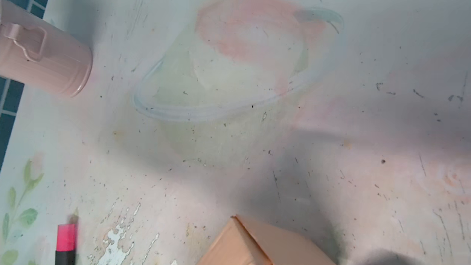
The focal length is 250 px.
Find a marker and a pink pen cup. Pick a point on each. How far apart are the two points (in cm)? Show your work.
Marker: pixel (66, 230), depth ≈ 35.5 cm
Pink pen cup: pixel (34, 54), depth ≈ 34.1 cm
Offset in the image plane ≈ 22.7 cm
Depth offset = 35.5 − 34.1 = 1.4 cm
Straight-line distance = √(offset in the image plane² + depth offset²) = √(22.7² + 1.4²) = 22.7 cm
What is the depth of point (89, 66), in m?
0.410
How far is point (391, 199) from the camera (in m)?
0.213
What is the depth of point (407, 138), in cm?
21.6
